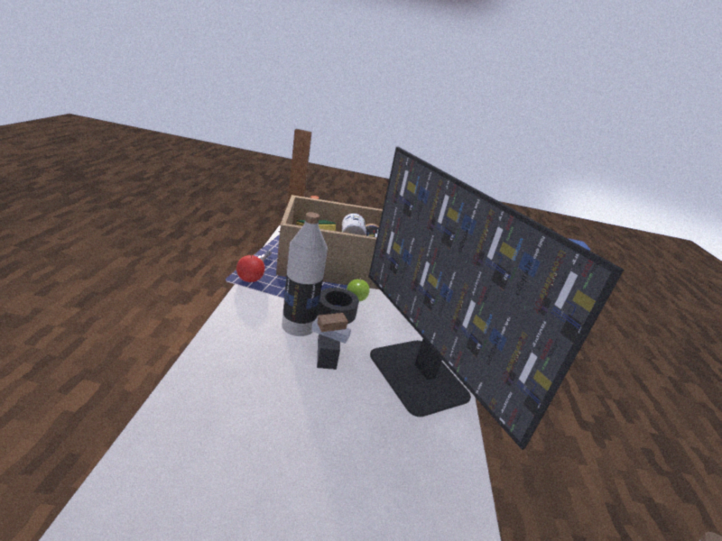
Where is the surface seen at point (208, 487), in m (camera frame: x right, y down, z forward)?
(-0.246, 0.351, 0.667)

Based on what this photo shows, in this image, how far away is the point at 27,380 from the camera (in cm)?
188.8

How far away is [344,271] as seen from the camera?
1.267 m

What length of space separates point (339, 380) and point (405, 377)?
0.154 metres

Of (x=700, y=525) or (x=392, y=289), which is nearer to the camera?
(x=392, y=289)

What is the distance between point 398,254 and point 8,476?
1.677 metres

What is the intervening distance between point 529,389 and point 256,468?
48.2 cm

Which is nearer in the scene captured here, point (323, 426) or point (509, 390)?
point (509, 390)

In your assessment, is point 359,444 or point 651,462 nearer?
point 359,444

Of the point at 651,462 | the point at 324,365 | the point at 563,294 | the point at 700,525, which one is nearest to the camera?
the point at 563,294

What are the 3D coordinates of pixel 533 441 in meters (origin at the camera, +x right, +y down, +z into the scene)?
(0.878, 0.869, 2.099)

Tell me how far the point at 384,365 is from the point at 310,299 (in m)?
0.236

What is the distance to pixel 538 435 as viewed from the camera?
7.006ft

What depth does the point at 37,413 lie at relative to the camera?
1.756 meters

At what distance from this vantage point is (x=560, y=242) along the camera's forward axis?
617 millimetres

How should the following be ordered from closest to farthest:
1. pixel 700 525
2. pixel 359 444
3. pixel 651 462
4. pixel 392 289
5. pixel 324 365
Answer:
1. pixel 359 444
2. pixel 324 365
3. pixel 392 289
4. pixel 700 525
5. pixel 651 462

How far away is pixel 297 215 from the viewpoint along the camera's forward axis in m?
1.436

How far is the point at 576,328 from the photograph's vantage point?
0.605 m

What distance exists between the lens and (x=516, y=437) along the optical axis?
723 mm

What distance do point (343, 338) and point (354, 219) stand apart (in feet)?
1.479

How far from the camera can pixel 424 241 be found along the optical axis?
2.988ft

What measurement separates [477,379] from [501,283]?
0.661ft

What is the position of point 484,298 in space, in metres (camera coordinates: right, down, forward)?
(0.228, 0.051, 0.765)
